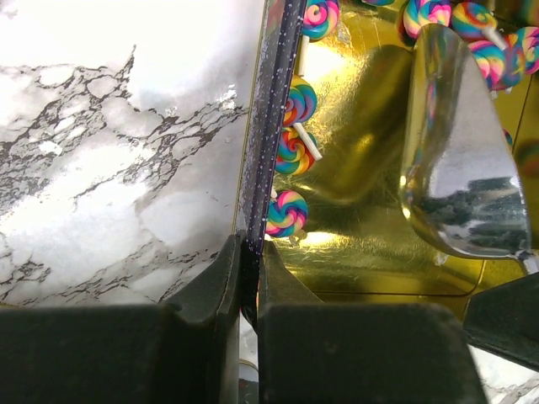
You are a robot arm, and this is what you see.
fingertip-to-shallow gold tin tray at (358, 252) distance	7.2 centimeters
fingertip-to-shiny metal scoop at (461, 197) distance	8.4 centimeters
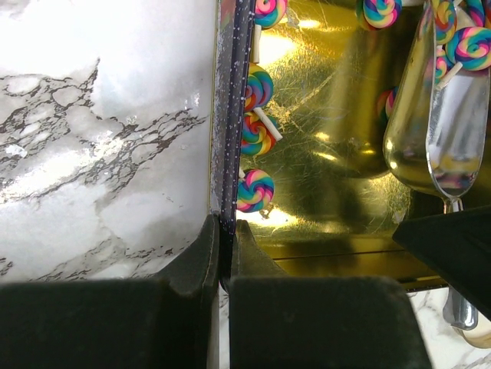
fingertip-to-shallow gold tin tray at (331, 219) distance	7.5 centimeters
